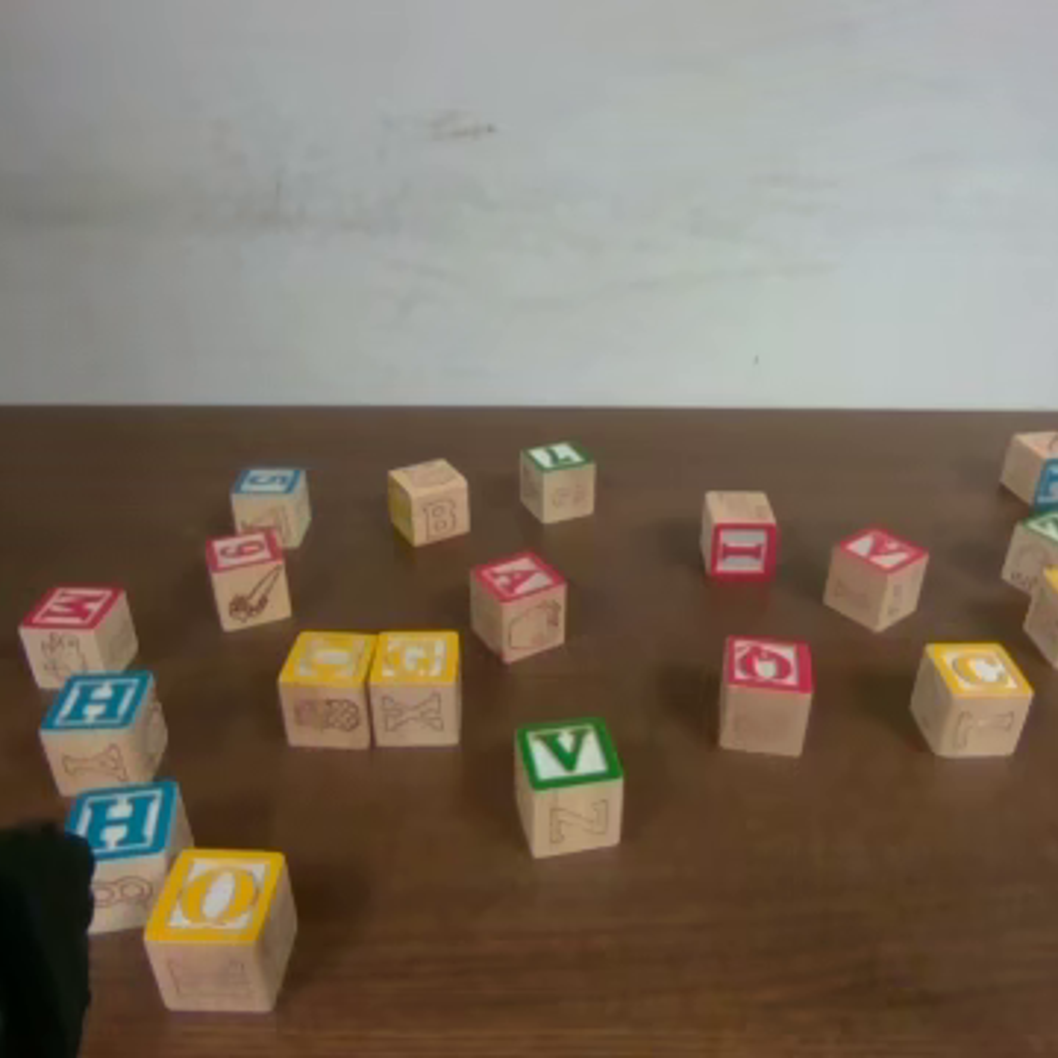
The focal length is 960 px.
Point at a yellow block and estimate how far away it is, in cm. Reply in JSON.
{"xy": [971, 697], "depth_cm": 33.9}
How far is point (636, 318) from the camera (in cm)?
60.6
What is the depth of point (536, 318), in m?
0.605
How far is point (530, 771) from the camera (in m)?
0.297
